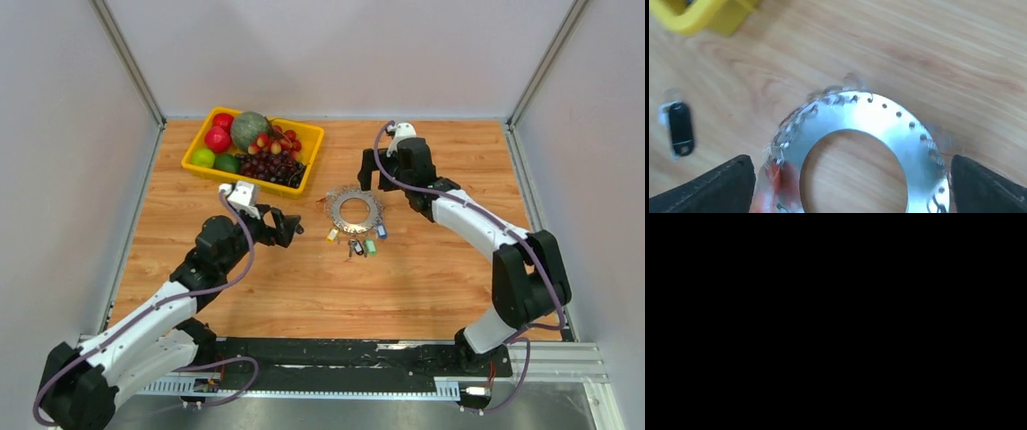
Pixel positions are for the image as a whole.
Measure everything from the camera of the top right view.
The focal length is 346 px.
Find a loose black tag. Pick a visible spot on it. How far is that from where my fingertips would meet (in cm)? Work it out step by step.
Where the fingertips would meet: pixel (841, 163), depth: about 14.9 cm
Loose black tag: pixel (681, 128), depth: about 30.5 cm
Ahead = object depth - fingertip depth = 30.5 - 14.9 = 15.6 cm
Right of the fingertips: about -14.8 cm
Down from the fingertips: about -1.2 cm
Total distance = sqrt(ahead^2 + right^2 + down^2) = sqrt(15.6^2 + (-14.8)^2 + (-1.2)^2) = 21.5 cm
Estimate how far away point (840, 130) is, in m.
0.274
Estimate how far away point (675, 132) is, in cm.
30.5
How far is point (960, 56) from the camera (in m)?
0.261
